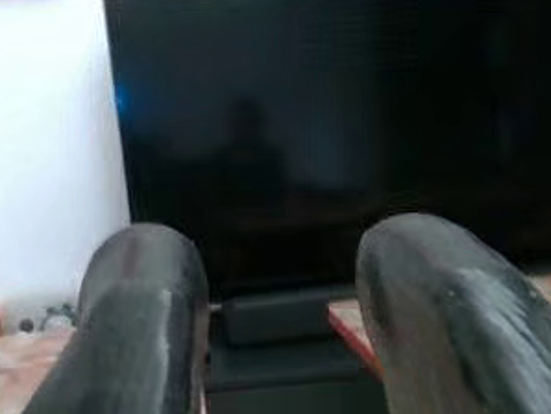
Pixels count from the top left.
Question: camera to the point at (98, 261) distance pls
Answer: 9.0 cm.

Question: does the camera sit more than 30 cm from the point at (368, 274)
Answer: no

Question: Find the depth of the point at (455, 353).
Answer: Close to 7.2 cm.

Question: dist the point at (368, 274) to the point at (455, 353)?
Answer: ~2.9 cm

Question: Depth estimate for the point at (182, 396), please.
Answer: I'd estimate 6.4 cm.

Question: distance from camera to the point at (465, 298)?
Answer: Estimated at 7.5 cm.

